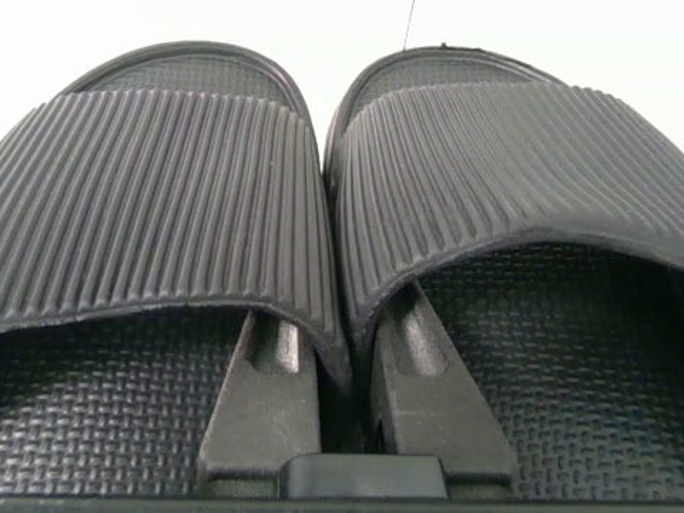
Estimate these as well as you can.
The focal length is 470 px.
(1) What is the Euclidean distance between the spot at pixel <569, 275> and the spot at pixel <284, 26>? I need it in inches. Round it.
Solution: 13
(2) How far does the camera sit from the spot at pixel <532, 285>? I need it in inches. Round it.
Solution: 4
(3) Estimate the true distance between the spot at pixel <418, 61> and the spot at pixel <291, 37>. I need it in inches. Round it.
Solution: 9
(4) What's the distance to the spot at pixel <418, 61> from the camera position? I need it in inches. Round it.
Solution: 6
